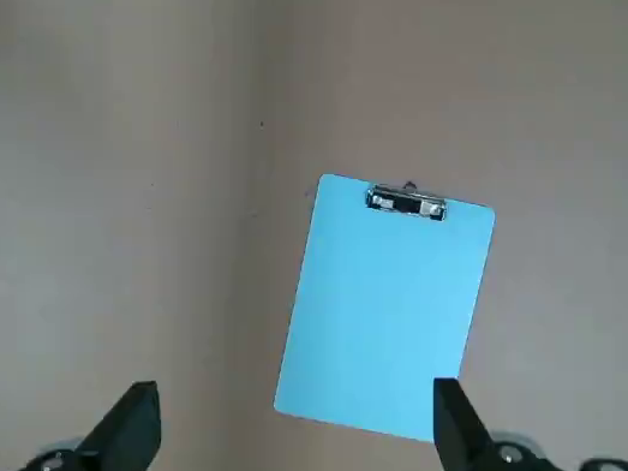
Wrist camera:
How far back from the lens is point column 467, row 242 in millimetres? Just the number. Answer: 576
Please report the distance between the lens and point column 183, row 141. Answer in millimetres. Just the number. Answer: 568
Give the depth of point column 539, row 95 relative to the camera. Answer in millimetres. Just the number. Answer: 554
